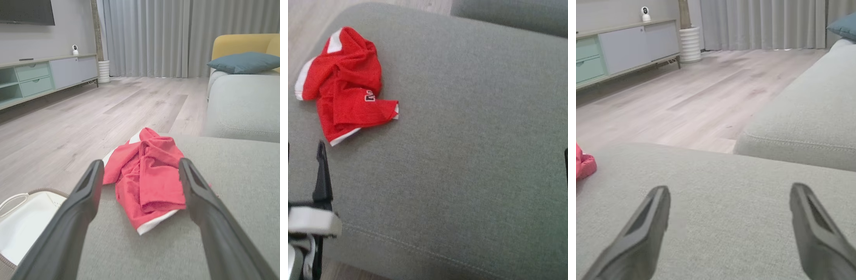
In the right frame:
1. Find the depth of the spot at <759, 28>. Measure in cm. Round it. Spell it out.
three hundred ninety-three centimetres
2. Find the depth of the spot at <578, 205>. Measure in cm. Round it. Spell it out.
forty-two centimetres
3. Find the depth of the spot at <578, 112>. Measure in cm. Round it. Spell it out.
two hundred twenty-seven centimetres
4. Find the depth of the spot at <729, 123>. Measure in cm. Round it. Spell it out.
one hundred seventy centimetres
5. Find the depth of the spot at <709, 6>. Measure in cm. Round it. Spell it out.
four hundred sixteen centimetres
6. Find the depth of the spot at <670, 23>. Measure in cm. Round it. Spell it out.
three hundred twenty centimetres
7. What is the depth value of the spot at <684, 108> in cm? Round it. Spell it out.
two hundred five centimetres
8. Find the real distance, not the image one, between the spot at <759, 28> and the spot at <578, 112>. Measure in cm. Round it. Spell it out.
two hundred sixty centimetres
